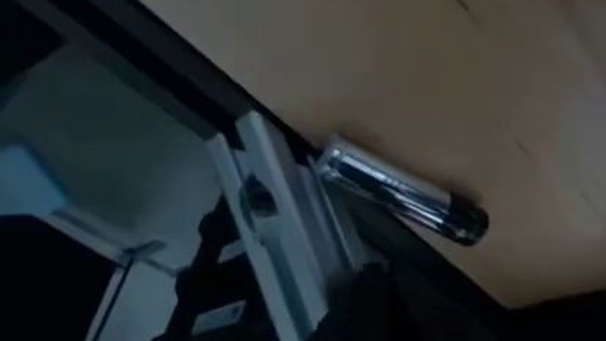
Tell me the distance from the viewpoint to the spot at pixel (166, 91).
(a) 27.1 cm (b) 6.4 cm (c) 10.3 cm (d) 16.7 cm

c

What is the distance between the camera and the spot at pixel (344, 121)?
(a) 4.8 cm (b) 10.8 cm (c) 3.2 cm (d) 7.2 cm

b

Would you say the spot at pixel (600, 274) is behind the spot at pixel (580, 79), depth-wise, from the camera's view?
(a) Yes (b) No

a

